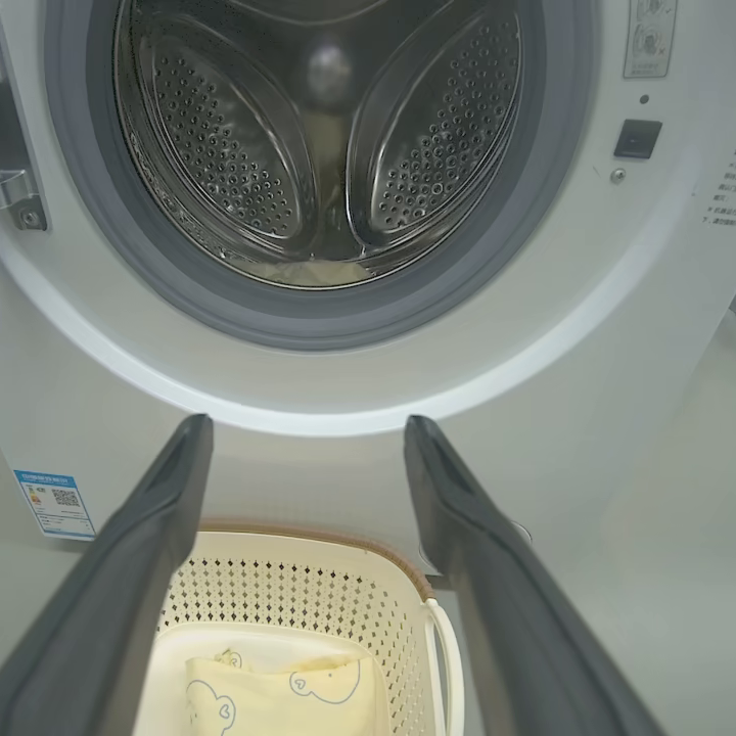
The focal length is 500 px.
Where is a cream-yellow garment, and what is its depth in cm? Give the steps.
Pixel: (318, 698)
Edges: (186, 693), (382, 693)
Apparent size = 382 - 186 = 196 px
Real size ≈ 16.3 cm
Distance from the camera = focal length * real size / apparent size = 500 * 16.3 / 196 = 41.6 cm
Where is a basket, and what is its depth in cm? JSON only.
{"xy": [290, 596], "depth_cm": 47.0}
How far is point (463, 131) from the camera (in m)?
0.314
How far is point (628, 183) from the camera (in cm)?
30.6
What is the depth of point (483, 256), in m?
0.343
